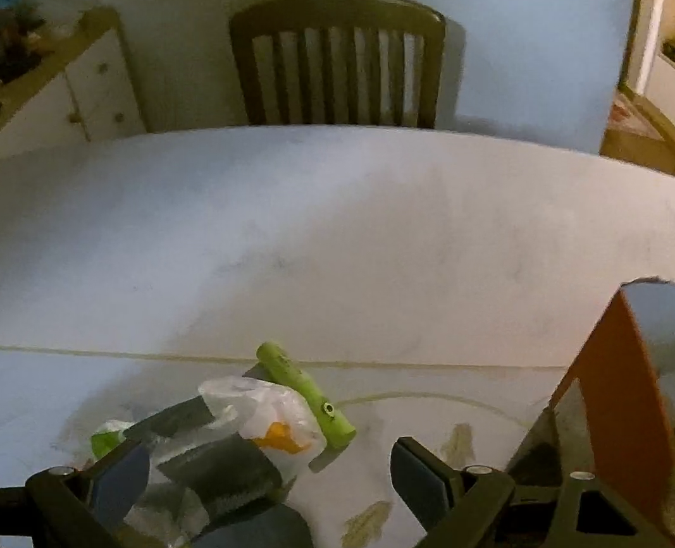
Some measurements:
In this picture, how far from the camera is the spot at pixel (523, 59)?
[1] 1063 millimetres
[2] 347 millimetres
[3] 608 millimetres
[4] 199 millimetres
1
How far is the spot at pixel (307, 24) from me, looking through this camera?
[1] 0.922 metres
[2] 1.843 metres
1
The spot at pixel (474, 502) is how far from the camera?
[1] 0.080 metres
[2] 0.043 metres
1
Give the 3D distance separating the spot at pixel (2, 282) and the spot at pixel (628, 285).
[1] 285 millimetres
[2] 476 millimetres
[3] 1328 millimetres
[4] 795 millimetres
2
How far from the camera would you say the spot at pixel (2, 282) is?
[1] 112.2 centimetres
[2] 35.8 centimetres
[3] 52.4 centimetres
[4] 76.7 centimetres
2
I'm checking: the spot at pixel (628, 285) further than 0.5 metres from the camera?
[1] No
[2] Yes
1
